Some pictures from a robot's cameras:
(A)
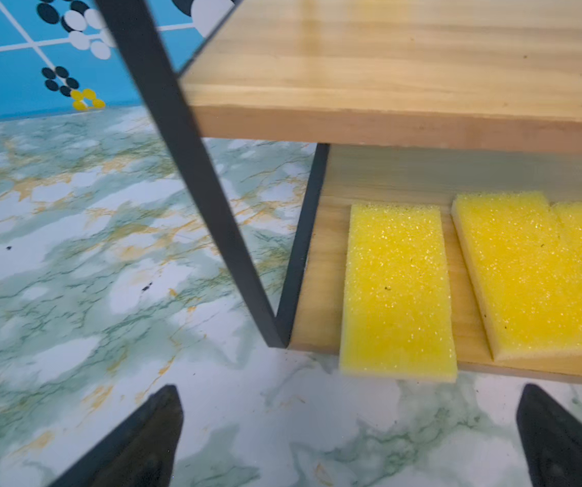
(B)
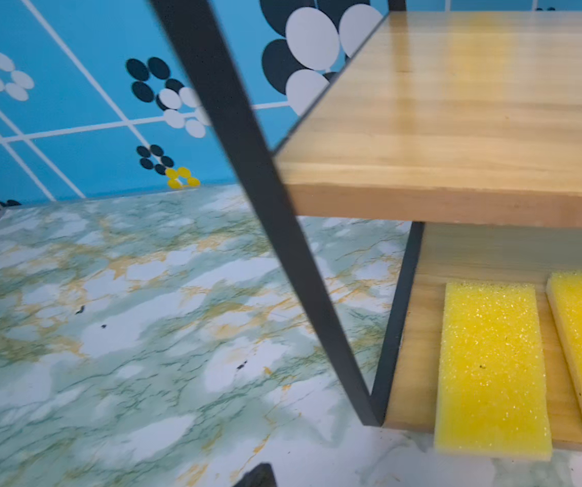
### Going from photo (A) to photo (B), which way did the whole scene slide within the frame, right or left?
right

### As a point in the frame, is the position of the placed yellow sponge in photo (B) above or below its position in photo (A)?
below

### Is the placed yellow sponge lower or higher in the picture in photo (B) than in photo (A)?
lower

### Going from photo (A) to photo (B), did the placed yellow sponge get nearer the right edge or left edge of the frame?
right edge

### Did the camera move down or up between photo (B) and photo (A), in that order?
down

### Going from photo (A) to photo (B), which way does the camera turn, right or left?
left

